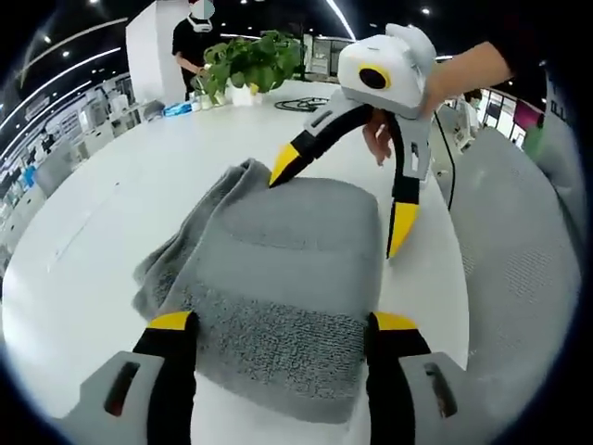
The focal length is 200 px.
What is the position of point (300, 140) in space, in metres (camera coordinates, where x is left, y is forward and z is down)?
(-0.011, 0.189, -0.087)

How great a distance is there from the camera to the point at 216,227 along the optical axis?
16.1cm

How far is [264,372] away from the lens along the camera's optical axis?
8.6 cm

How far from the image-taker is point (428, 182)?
0.939ft

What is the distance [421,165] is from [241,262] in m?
0.170

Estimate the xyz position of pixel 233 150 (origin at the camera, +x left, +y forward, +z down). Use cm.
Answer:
(10.6, 33.6, -13.8)

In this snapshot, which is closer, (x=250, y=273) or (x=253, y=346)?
(x=253, y=346)

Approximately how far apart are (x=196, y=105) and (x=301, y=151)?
27.59 inches

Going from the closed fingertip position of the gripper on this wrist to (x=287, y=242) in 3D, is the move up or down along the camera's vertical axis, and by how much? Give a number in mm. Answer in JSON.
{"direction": "up", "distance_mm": 38}

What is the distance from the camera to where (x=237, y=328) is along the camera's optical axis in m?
0.104

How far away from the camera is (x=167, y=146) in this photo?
38.5 cm

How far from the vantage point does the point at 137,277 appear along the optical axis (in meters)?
0.150

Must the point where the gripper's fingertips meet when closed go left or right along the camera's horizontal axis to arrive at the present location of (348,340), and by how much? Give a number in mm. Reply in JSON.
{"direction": "right", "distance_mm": 36}

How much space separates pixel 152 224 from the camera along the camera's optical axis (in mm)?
207

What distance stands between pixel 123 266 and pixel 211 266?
0.457ft

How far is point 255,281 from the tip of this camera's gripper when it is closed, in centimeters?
2.5

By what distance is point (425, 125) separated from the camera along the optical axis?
13.5 centimetres

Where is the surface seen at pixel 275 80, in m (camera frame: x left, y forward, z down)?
(0.050, 0.531, -0.490)

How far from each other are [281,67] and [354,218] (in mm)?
589

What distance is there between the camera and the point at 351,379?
0.080 metres

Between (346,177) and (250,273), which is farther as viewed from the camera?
(346,177)

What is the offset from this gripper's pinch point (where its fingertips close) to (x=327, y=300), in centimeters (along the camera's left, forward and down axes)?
(-2.5, -1.3, -0.5)

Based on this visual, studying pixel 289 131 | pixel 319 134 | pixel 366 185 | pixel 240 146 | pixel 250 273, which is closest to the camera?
pixel 250 273

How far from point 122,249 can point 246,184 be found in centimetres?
18.0

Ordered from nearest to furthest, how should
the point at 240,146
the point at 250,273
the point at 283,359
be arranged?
1. the point at 283,359
2. the point at 250,273
3. the point at 240,146

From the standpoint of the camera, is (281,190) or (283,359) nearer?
(283,359)

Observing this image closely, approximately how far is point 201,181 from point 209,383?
25.8 centimetres
